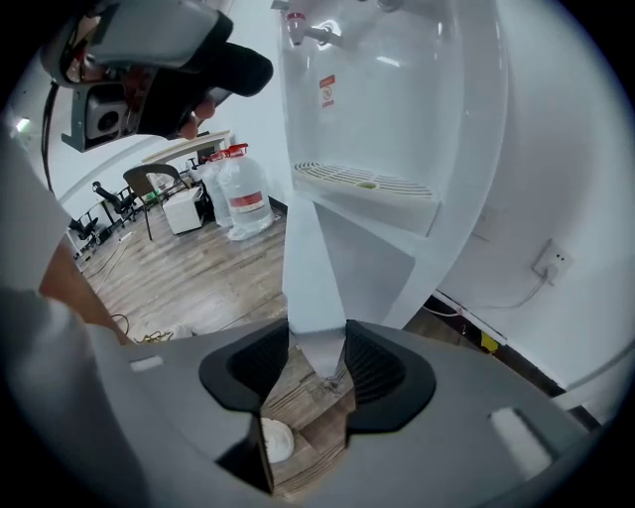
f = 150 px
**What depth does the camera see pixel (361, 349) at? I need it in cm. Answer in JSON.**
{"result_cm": 7.4}

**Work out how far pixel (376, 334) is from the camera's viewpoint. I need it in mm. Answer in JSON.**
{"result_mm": 69}

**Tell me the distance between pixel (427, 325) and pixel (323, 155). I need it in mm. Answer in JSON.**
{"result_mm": 560}

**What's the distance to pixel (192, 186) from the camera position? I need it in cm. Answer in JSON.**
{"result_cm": 274.7}

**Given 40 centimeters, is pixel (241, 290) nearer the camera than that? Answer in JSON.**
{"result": false}

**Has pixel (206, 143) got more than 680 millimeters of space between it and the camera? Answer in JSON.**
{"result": true}

